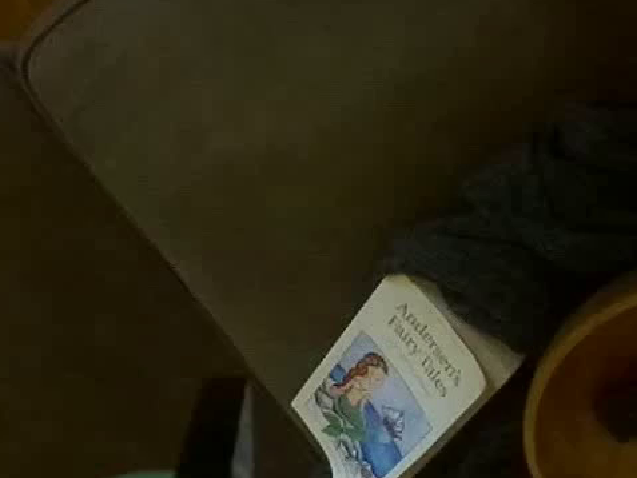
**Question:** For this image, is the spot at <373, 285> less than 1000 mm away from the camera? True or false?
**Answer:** true

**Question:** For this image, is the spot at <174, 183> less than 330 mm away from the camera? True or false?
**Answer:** false

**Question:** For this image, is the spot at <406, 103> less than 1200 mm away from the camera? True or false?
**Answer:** true

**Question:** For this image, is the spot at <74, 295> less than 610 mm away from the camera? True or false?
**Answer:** false

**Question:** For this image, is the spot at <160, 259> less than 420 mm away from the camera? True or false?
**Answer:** false

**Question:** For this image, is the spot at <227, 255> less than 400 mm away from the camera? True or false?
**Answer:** false

